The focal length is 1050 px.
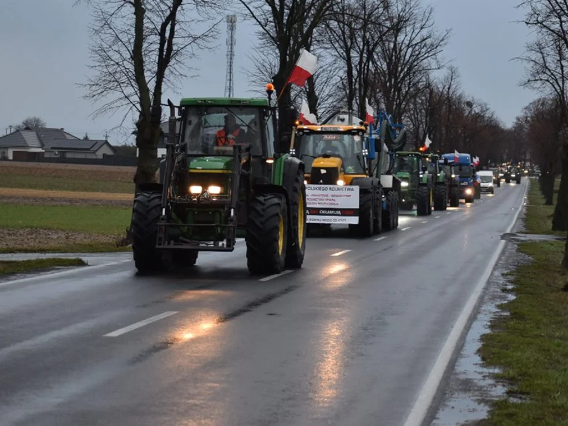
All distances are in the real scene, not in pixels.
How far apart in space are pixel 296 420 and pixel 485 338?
453 centimetres

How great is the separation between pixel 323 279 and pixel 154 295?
393cm

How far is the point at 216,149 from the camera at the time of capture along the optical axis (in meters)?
18.1

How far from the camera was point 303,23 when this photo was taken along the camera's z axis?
4107 cm

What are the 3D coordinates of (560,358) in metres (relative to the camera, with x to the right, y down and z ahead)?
(2.66, 1.40, 10.09)

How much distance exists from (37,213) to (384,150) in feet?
51.7

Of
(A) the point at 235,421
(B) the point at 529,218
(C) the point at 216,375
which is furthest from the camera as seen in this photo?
(B) the point at 529,218

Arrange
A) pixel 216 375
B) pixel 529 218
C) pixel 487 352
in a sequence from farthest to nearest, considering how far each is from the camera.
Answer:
pixel 529 218 > pixel 487 352 > pixel 216 375

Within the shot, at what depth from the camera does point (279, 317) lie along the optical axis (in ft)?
40.7

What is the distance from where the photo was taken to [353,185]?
30.2m

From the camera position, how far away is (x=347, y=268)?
19.5 m

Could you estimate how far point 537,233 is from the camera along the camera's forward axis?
3390 cm

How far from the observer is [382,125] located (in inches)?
1300

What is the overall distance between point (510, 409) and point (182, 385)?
8.28 ft

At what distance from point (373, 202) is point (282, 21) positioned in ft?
39.6

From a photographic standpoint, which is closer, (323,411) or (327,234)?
(323,411)

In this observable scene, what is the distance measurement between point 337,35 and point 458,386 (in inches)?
1938

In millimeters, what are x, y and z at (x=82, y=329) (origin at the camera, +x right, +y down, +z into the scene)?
(-2100, 1213, 10939)

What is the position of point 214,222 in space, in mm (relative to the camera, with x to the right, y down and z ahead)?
(-1129, 153, 16950)

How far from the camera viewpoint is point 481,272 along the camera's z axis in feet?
63.8

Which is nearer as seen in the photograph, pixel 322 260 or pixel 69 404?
pixel 69 404

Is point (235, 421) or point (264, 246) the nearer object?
point (235, 421)

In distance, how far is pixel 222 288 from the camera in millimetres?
15466
